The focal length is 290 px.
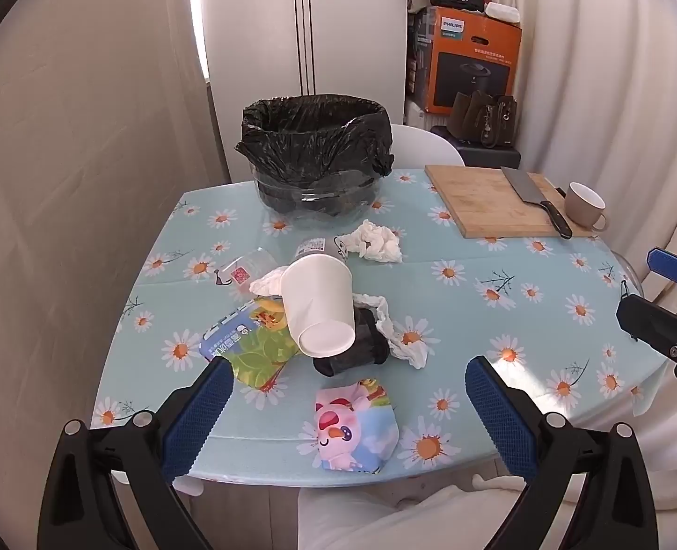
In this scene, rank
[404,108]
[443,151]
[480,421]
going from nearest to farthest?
[480,421] → [443,151] → [404,108]

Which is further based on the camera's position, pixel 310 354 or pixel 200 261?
pixel 200 261

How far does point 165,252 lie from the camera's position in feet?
1.574

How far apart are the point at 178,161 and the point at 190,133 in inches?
7.29

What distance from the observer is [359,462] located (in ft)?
0.751

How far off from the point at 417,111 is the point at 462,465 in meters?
1.440

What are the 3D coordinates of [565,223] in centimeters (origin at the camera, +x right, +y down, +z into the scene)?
(45.1, -10.5, 43.7)

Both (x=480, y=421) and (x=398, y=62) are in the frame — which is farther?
(x=398, y=62)

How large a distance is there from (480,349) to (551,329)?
133mm

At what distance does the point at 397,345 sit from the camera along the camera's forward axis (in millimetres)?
319

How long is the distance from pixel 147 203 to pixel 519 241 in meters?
1.002

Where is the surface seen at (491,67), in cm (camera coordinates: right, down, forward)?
(67.3, -93.4, 90.3)

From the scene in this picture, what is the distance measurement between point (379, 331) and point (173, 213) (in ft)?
1.785

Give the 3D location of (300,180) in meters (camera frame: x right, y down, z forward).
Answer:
(-0.056, -0.136, 0.399)

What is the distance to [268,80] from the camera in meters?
1.170

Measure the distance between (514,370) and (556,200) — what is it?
1.595 ft

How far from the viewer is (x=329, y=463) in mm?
239

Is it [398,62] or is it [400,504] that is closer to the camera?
[400,504]

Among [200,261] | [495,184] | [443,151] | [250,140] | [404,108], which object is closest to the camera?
[250,140]

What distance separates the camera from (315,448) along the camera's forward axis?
260 mm

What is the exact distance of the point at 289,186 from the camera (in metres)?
0.409

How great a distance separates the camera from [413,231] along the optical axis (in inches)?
19.03

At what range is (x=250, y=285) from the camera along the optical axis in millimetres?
320
